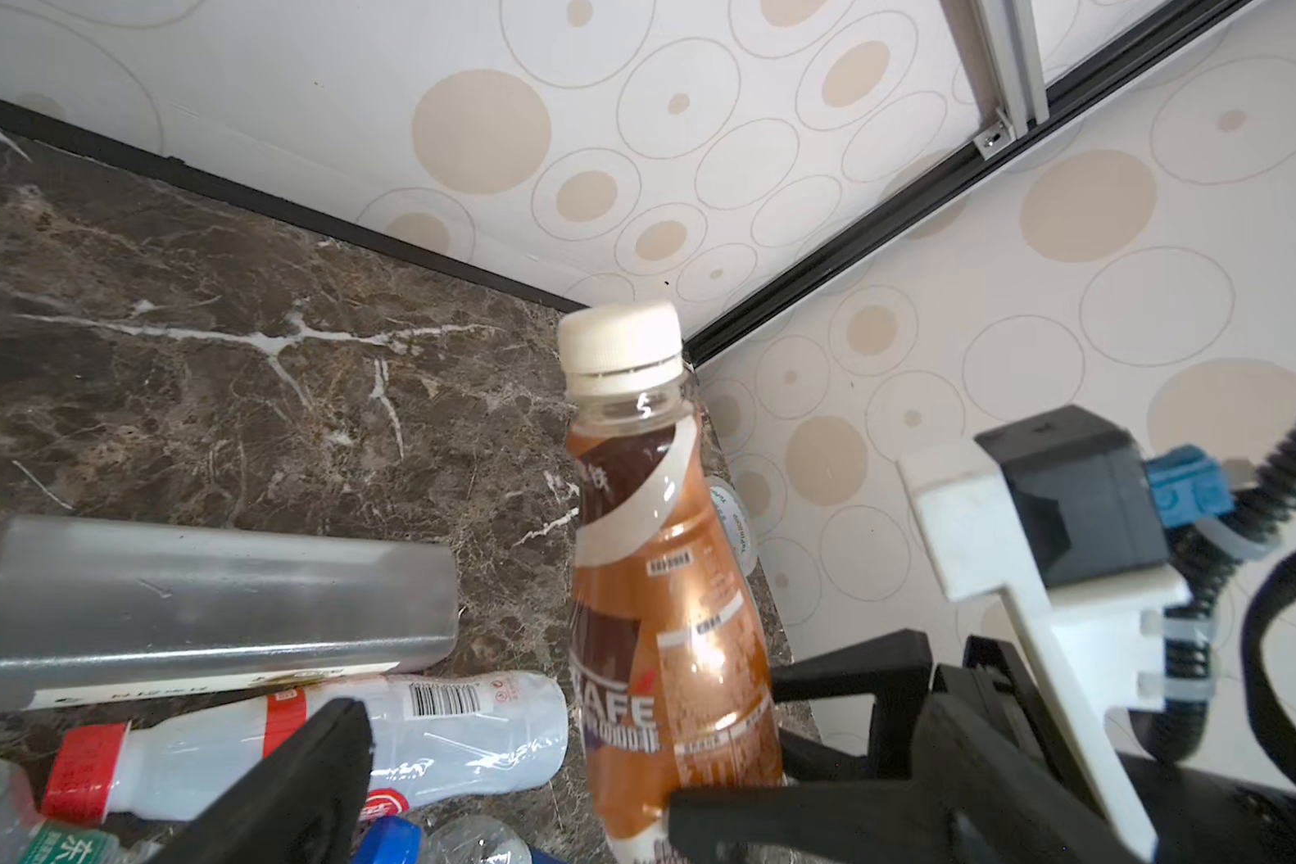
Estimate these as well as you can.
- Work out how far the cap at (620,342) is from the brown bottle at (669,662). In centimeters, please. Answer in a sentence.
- A straight line from the cap at (620,342) to the brown bottle at (669,662) would be 7.8 cm long.
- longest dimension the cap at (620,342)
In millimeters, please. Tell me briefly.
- Tip to tip, the cap at (620,342) measures about 30 mm.
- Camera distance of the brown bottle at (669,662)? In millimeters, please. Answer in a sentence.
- The brown bottle at (669,662) is at a depth of 142 mm.
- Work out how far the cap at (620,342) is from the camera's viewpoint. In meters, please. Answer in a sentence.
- The cap at (620,342) appears at a camera distance of 0.130 m.
